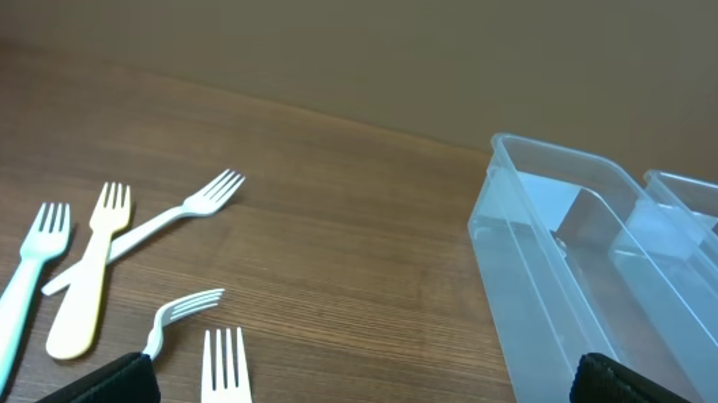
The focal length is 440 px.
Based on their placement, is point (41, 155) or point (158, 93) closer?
point (41, 155)

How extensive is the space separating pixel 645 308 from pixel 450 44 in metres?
0.365

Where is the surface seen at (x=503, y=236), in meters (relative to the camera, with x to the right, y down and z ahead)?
(0.118, 0.029, 0.357)

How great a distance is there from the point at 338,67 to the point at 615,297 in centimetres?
41.2

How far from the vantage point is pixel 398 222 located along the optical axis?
1.407 feet

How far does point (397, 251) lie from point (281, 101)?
0.312m

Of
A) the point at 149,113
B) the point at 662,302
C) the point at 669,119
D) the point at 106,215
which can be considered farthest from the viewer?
the point at 669,119

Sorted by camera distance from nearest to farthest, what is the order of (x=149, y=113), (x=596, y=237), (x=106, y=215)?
1. (x=106, y=215)
2. (x=596, y=237)
3. (x=149, y=113)

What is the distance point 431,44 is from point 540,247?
355 mm

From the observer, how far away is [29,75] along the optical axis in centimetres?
50.8

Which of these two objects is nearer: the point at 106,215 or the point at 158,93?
the point at 106,215

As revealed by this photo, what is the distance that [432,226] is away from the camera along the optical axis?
43.8 centimetres

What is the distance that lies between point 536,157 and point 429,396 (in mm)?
250

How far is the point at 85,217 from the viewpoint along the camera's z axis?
33.9 cm

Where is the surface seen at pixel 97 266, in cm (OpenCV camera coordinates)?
(-17.3, 4.3, 29.3)

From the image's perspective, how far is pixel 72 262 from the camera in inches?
11.82

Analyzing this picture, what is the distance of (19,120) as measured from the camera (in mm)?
428

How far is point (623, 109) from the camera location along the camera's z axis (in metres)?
0.582

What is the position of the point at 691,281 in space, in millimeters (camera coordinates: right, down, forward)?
(311, 75, 400)

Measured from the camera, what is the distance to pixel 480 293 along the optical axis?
0.368 metres

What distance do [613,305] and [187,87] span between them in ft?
1.785

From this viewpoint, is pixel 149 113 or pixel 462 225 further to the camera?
pixel 149 113

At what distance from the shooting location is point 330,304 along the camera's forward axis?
1.054 ft
